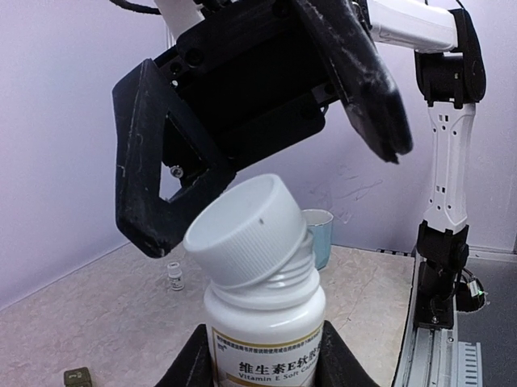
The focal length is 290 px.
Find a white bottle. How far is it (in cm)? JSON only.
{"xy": [250, 241], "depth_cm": 5.9}
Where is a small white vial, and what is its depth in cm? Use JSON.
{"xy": [174, 272], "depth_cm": 52.6}
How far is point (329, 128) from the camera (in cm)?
67.7
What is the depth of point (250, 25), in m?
0.098
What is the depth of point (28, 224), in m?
0.505
